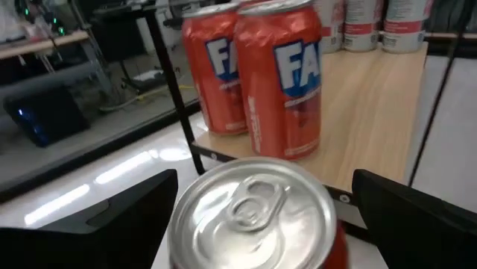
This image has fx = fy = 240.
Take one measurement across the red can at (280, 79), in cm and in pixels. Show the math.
True span ≈ 5.9 cm
Edges: (241, 79), (320, 79)
Span in pixels = 320 - 241 = 79 px
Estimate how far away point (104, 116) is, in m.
2.576
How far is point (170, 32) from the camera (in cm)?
427.3
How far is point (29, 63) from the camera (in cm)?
225.2
